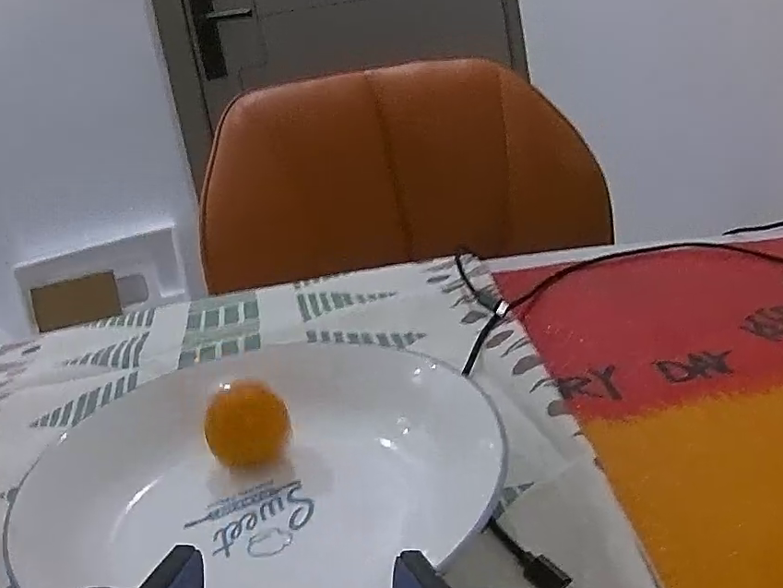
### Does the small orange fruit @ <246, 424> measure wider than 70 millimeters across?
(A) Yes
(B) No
(B) No

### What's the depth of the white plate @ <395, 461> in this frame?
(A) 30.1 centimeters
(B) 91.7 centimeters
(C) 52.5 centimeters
(A) 30.1 centimeters

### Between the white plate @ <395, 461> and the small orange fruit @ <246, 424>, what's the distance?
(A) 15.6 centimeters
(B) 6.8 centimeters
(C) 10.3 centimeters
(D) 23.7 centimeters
(B) 6.8 centimeters

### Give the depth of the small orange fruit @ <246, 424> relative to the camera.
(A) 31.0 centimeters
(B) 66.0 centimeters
(A) 31.0 centimeters

